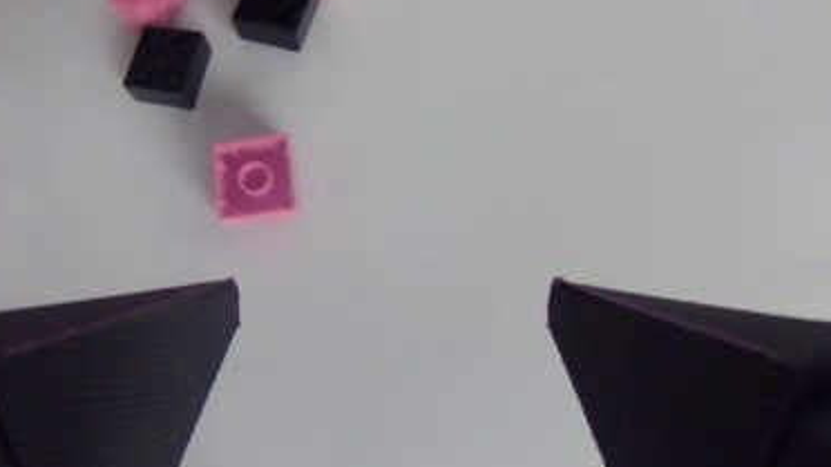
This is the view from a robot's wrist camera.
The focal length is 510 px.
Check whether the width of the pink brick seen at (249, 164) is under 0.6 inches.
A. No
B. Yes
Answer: A
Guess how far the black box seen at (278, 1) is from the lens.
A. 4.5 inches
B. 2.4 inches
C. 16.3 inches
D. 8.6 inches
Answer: D
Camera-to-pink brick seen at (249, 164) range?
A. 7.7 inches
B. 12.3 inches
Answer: A
